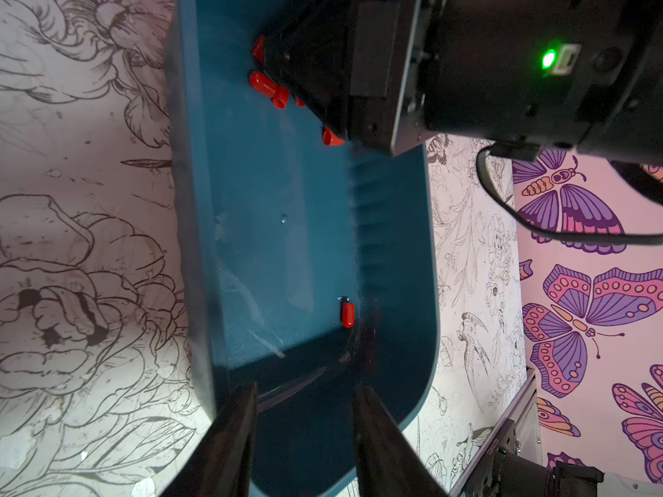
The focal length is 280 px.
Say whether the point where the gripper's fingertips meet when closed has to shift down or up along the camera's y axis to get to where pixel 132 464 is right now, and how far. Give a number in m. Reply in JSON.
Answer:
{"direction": "down", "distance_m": 0.046}

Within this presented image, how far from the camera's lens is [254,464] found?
13.0 cm

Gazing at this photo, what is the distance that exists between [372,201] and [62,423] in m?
0.212

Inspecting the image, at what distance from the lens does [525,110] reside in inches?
3.63

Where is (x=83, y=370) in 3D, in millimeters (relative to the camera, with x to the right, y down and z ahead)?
(-107, 49, 111)

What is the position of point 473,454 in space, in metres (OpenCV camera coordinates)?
(0.195, 0.269, 0.412)

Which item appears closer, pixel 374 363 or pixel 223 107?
pixel 223 107

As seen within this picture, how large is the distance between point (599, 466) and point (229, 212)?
847mm

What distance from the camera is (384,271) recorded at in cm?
22.1

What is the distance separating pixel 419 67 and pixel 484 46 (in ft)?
0.062

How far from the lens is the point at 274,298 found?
0.178 metres

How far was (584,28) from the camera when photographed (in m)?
0.080

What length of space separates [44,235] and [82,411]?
0.235ft

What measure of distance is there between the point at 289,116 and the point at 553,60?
144 mm

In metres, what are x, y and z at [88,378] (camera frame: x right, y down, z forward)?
(-0.106, 0.053, 0.112)

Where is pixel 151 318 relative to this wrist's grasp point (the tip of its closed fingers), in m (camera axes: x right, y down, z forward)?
(-0.080, -0.017, 0.035)

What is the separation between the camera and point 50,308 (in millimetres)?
103

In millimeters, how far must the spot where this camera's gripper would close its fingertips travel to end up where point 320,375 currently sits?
112

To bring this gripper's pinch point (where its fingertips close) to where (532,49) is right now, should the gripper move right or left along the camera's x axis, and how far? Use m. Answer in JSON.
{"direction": "right", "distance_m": 0.067}

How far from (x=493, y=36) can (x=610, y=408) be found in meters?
0.778

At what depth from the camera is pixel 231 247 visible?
158 millimetres

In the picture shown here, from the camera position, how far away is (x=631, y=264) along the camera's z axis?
1.841 feet

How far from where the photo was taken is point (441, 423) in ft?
1.135

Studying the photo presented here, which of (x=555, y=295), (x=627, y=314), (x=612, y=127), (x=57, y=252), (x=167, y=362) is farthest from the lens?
(x=555, y=295)

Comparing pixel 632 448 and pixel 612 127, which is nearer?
pixel 612 127

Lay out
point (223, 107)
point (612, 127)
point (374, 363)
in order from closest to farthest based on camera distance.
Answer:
point (612, 127) → point (223, 107) → point (374, 363)

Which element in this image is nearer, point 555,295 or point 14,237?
point 14,237
